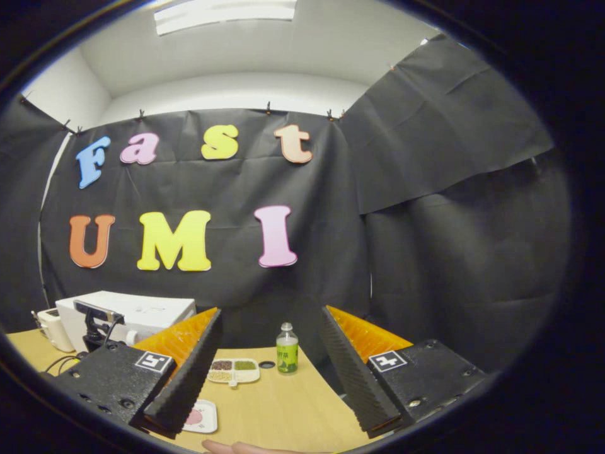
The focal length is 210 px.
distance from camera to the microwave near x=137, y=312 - 35.3 cm
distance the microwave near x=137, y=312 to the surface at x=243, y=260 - 48.0 cm
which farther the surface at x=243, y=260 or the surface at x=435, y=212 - The surface at x=243, y=260
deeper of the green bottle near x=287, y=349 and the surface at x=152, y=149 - The surface at x=152, y=149
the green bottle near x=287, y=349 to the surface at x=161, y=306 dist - 39.9 cm
